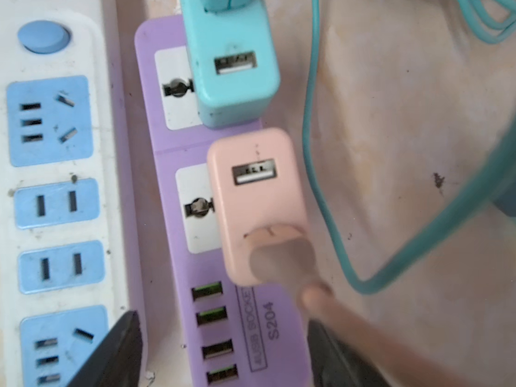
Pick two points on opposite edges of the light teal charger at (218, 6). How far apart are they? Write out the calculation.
Real size ≈ 2.5 cm
Edge pixels: (182, 10), (264, 1)
Size in the image = sqrt((264 - 182)^2 + (10 - 1)^2) = 82 px
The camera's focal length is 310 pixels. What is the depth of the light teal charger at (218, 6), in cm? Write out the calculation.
Distance from the camera = focal length * real size / size in the image = 310 * 2.5 / 82 = 9.5 cm
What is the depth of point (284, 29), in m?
0.17
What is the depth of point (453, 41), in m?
0.18
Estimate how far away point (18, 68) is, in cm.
13.3
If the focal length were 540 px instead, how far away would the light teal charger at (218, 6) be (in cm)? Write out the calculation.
Distance from the camera = focal length * real size / size in the image = 540 * 2.5 / 82 = 16.5 cm
